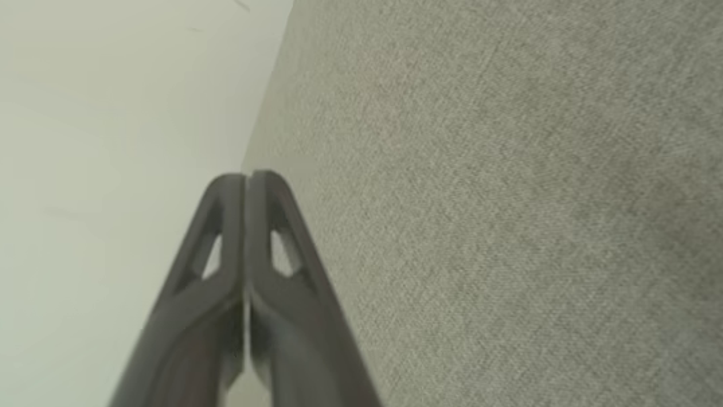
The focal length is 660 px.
Estimate how far from the lens point (413, 132) is. Use cm. -> roughly 26.8 cm
If you measured from the camera, how much farther would point (403, 337) be than point (555, 290) in cm? -> roughly 6.0 cm
Depth ordering question: point (457, 190) in front of point (684, 133) relative to the camera? Yes or no? -> no
please estimate depth for point (597, 81)
Use cm. -> roughly 18.0 cm
How far into the scene is point (555, 87), counting from the camera in cm? -> roughly 19.5 cm
